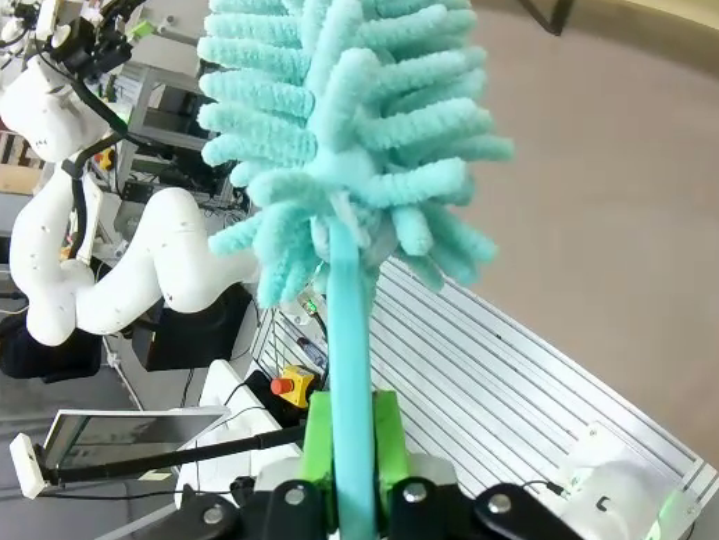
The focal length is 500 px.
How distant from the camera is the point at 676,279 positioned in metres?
0.518

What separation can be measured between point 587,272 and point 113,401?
13.589ft

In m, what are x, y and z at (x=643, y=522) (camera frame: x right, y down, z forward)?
(0.393, 0.335, 0.548)

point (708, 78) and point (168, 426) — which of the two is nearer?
point (708, 78)

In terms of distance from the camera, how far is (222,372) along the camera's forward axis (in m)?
1.205

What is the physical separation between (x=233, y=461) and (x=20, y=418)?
3.097 meters

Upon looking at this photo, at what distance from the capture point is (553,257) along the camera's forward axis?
2.079 ft

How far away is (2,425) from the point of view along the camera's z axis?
2962mm

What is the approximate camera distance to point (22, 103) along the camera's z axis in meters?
0.672

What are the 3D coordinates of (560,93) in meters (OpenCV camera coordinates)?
(0.277, -0.246, 0.630)

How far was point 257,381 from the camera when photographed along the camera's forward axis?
125.2cm

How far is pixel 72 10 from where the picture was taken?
61.8 centimetres

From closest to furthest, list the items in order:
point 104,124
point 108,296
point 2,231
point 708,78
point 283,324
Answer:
1. point 708,78
2. point 104,124
3. point 108,296
4. point 283,324
5. point 2,231

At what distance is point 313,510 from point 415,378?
0.875 metres

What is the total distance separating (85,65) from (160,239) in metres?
0.343

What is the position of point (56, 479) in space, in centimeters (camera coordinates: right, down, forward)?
(-32.0, 21.7, 43.0)

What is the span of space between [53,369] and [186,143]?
1.508 metres

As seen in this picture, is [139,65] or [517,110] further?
[139,65]

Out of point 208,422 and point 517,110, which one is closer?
point 517,110

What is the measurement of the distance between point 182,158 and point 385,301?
70.62 inches

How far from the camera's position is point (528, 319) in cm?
65.3

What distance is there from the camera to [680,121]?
515 millimetres

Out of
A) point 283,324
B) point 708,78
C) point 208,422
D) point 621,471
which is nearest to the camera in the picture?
point 708,78
